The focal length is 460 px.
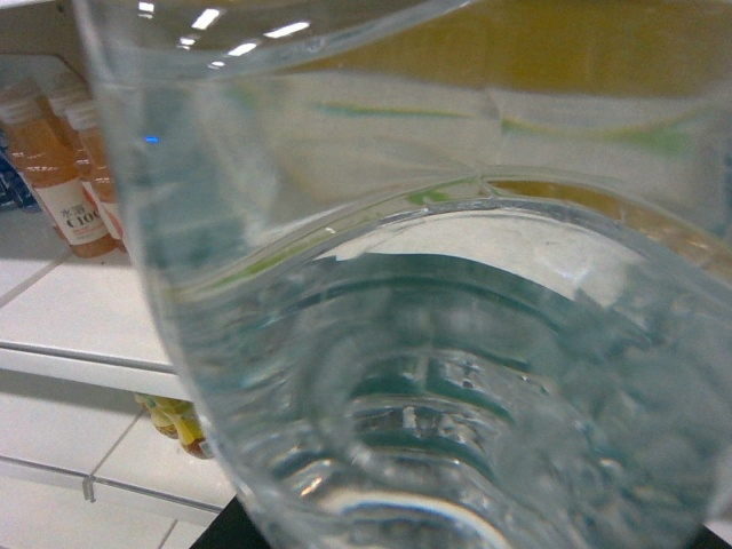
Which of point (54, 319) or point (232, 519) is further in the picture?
point (54, 319)

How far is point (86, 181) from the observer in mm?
533

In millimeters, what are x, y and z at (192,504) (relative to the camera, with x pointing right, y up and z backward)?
(-248, -297, -607)

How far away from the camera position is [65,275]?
0.570 m

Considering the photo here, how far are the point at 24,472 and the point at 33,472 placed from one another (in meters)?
0.018

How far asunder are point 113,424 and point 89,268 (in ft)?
0.989

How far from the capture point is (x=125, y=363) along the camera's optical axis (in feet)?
1.418

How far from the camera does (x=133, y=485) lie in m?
0.642

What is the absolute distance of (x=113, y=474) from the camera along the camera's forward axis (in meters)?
0.661

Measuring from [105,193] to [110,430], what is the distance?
1.332ft

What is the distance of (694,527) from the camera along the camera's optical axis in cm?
7.7

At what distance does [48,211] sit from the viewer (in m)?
0.554

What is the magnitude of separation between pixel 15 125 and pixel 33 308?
0.224 metres

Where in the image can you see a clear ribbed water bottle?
(458, 344)

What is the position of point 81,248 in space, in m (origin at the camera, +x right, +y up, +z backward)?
(-0.382, 0.044, -0.585)

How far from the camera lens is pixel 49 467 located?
68.8cm

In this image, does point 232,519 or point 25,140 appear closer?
point 232,519
